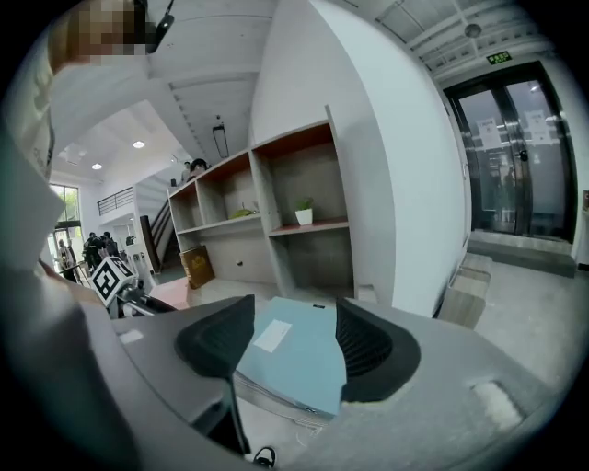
How do the folder seen at 294,355 and the spot at pixel 318,258 compare, which is closer to the camera? Answer: the folder seen at 294,355
closer to camera: the spot at pixel 344,180 or the spot at pixel 280,215? Answer: the spot at pixel 344,180
Given 190mm, is the spot at pixel 410,189 nearer the camera than that? Answer: nope
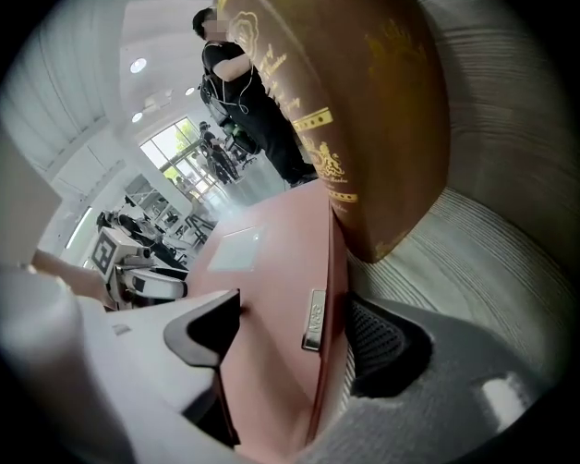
How do the pink binder seen at 272,299 and the brown book seen at 365,114 compare, which is closer to the camera? Answer: the brown book
Given 200mm, is the spot at pixel 296,246 nearer the camera than that? Answer: yep
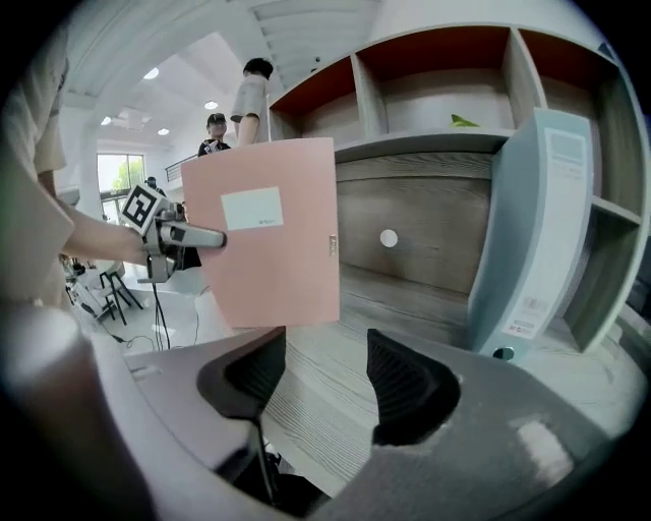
How do the spot at pixel 213,193 and the shelf board seen at 407,296 compare, which is closer to the camera? Answer: the spot at pixel 213,193
Given 500mm, is the spot at pixel 438,320 nearer the camera than that? Answer: yep
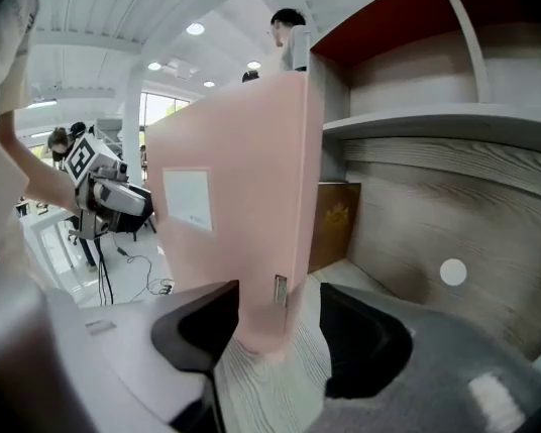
How do the spot at pixel 362,279 and the spot at pixel 189,306 compare, which is closer to the camera? Answer: the spot at pixel 189,306
Given 130mm, is the spot at pixel 387,273 nearer the camera than that? Answer: nope
